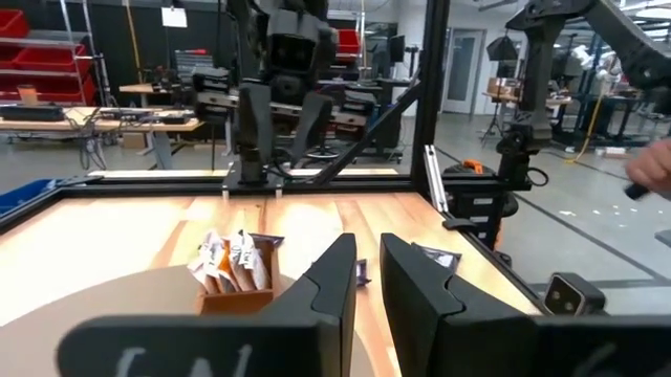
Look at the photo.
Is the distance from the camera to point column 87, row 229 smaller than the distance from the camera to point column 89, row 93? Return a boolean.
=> true
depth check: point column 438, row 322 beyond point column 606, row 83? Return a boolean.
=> false
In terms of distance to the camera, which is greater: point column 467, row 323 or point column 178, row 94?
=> point column 178, row 94
